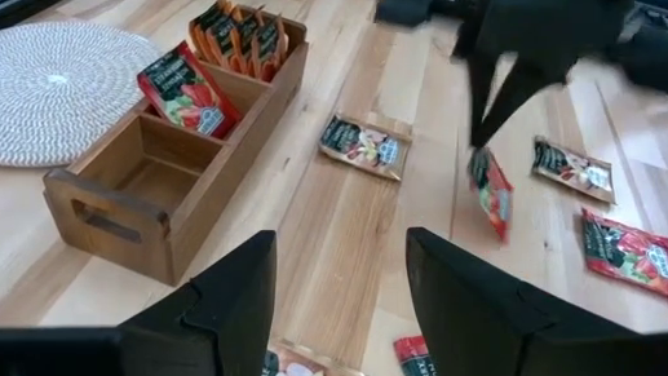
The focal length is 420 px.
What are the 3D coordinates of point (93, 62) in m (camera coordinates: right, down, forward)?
(-0.220, -0.114, 0.364)

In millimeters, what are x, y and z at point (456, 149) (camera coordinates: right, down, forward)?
(116, -37, 406)

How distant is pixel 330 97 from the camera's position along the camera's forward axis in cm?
41.9

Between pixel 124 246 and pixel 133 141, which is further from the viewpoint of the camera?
pixel 133 141

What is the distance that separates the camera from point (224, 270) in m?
0.079

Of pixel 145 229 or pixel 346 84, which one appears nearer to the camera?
pixel 145 229

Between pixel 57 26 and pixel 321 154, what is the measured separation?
29.3 centimetres

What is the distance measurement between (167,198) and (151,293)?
0.228ft

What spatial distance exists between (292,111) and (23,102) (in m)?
0.222

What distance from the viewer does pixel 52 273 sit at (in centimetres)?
23.7

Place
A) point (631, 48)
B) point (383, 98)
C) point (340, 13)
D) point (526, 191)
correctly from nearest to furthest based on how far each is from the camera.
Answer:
point (631, 48) → point (526, 191) → point (383, 98) → point (340, 13)

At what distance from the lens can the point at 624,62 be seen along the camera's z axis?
0.243m

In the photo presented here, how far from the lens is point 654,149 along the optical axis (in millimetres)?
485

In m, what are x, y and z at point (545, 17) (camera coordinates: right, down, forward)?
(0.111, -0.089, 0.223)

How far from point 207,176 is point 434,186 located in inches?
7.73

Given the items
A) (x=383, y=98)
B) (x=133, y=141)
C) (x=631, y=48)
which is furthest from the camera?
(x=383, y=98)

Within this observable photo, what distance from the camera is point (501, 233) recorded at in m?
0.336

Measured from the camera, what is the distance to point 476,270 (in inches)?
3.19

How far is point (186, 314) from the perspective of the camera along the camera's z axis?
0.063 m

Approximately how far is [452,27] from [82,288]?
56.3 centimetres

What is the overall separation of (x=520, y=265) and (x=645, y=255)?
0.115 meters

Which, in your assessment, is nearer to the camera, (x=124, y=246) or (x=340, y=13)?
(x=124, y=246)

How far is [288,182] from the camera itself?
329 mm
